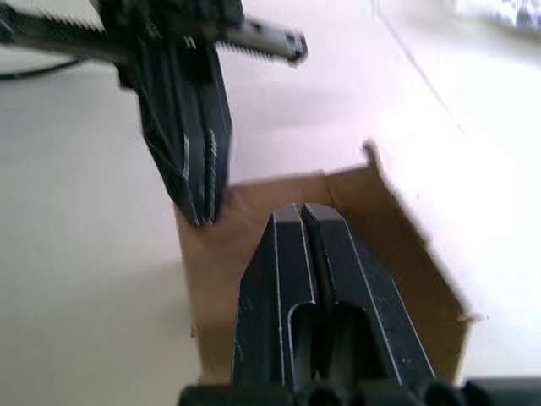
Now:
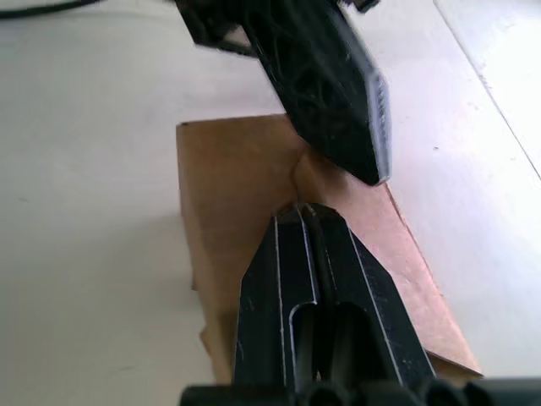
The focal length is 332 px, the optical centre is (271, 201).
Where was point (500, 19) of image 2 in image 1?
[472, 80]
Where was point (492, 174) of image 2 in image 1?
[471, 223]
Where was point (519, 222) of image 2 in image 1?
[498, 268]
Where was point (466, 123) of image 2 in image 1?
[445, 175]
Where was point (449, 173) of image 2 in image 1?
[430, 223]
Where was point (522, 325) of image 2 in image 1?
[506, 369]
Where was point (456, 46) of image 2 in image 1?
[433, 106]
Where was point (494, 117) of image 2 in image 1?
[470, 170]
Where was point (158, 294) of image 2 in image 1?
[161, 343]
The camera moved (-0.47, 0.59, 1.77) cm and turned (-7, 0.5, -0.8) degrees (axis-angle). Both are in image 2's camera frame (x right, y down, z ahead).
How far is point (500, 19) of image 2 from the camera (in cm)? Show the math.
Same point in image 1: (472, 80)
Lens distortion: small
With the camera's turn undone = (472, 80) rotated by (7, -0.5, 0.8) degrees = (481, 35)
Parallax in x = 481 − 500 = -19 px
Pixels from centre = 481 − 271 = 210 px
Depth = (focal length × move right − pixels from centre × move ahead) / parallax = (332 × (-0.47) − 210 × 1.77) / (-19) = (-156.04 − 371.7) / (-19) = -527.74 / (-19) = 27.8 cm
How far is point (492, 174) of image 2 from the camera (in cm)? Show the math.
Same point in image 1: (471, 223)
Lens distortion: small
With the camera's turn undone = (471, 223) rotated by (7, -0.5, 0.8) degrees = (467, 185)
Parallax in x = 467 − 492 = -25 px
Pixels from centre = 467 − 271 = 196 px
Depth = (focal length × move right − pixels from centre × move ahead) / parallax = (332 × (-0.47) − 196 × 1.77) / (-25) = (-156.04 − 346.92) / (-25) = -502.96 / (-25) = 20.1 cm
